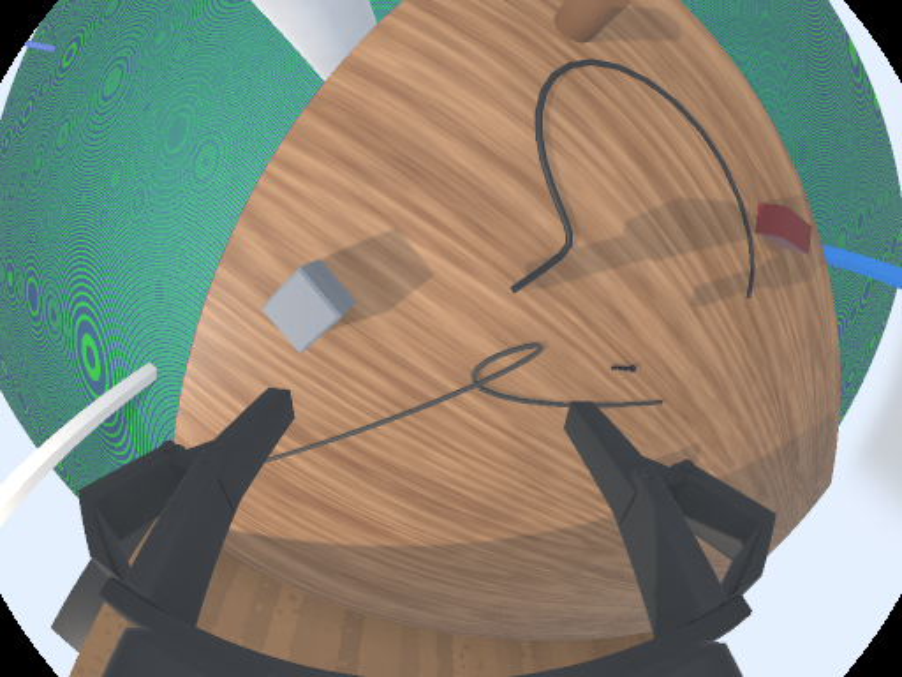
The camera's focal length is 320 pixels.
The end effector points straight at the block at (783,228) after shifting 243 mm right and 92 mm up.
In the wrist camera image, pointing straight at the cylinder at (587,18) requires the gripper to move up.
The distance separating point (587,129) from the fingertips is 164 mm.
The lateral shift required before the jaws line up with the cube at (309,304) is 55 mm left.
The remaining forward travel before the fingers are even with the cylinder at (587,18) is 40 mm.
